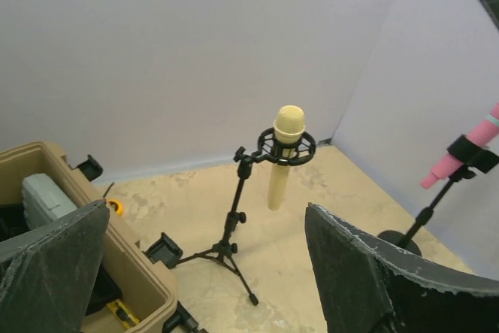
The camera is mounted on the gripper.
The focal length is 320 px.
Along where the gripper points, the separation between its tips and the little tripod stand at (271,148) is 293 mm.
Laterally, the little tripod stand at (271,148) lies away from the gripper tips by 89 mm to the right.
